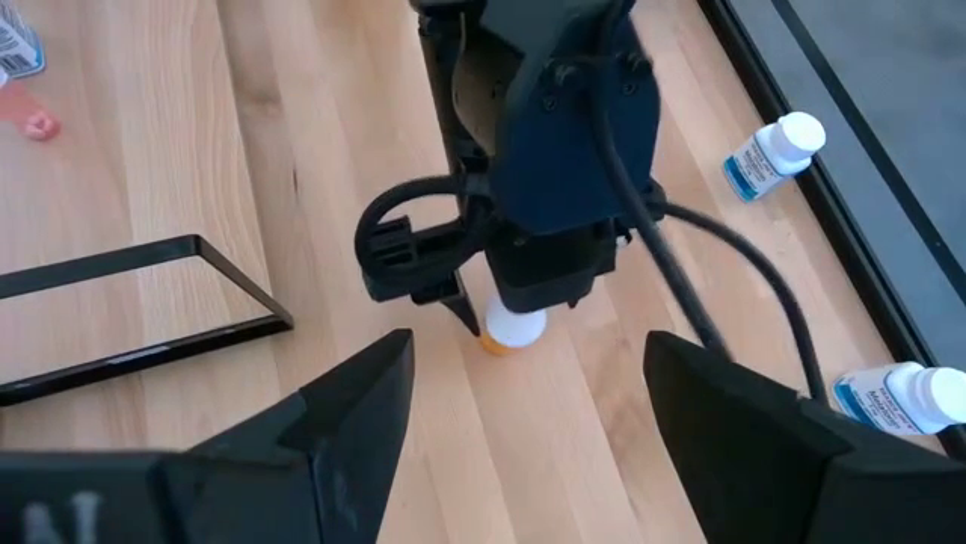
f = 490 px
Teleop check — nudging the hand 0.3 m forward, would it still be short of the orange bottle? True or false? False.
